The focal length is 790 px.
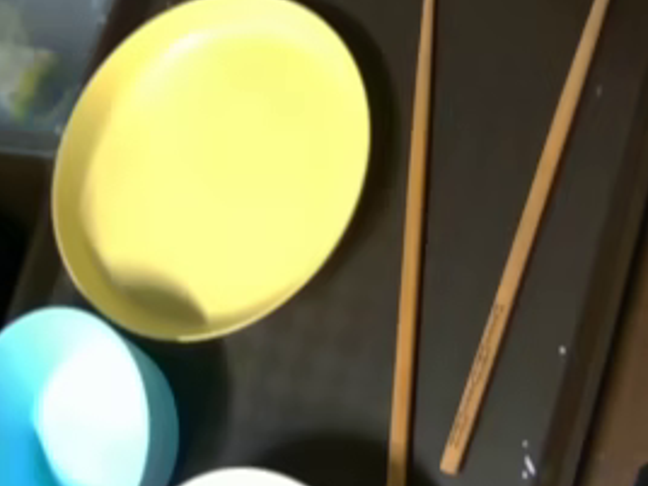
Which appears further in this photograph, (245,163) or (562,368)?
(245,163)

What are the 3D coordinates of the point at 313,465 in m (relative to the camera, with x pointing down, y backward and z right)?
(0.099, -0.351, -0.006)

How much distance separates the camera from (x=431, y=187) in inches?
14.28

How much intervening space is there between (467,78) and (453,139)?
2.9 centimetres

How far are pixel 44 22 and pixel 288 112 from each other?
15.7cm

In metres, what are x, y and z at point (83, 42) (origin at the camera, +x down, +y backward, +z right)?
(-0.123, -0.466, -0.147)

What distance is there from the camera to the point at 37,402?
16.09 inches

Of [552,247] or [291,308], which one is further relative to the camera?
[291,308]

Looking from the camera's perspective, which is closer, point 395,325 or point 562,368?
point 562,368

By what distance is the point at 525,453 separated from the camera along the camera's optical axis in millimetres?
321

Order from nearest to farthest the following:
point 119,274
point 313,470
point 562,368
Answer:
1. point 562,368
2. point 313,470
3. point 119,274

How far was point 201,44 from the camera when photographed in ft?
1.385

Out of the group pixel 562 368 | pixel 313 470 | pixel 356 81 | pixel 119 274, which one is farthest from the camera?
pixel 119 274

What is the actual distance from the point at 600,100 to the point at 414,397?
5.76 inches

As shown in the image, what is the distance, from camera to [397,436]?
1.108 ft

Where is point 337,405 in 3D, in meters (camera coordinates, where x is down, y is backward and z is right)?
(0.072, -0.354, 0.005)

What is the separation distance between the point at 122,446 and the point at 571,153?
0.825 feet

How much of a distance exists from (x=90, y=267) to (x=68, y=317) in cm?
4.1

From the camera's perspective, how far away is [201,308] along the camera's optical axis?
0.388 meters

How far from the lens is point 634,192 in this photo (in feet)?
1.081

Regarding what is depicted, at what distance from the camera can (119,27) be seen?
453 mm

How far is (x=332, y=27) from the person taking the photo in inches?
15.88

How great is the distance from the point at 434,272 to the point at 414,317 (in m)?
0.022
